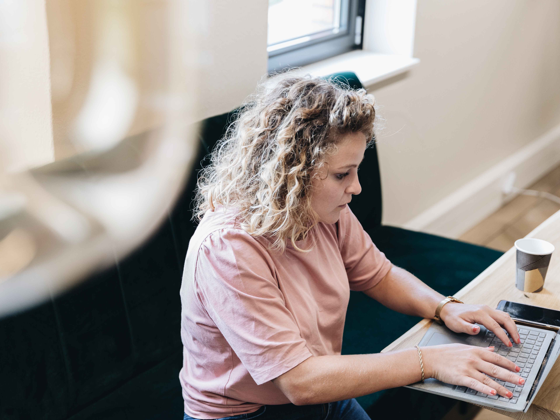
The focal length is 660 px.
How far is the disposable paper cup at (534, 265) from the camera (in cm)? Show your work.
Edges: (534, 238), (534, 292)
Physical span ≈ 11.3 cm
Span in the image = 292 - 238 = 54 px
Depth = focal length × physical span / span in the image = 660 × 11.3 / 54 = 138.1 cm
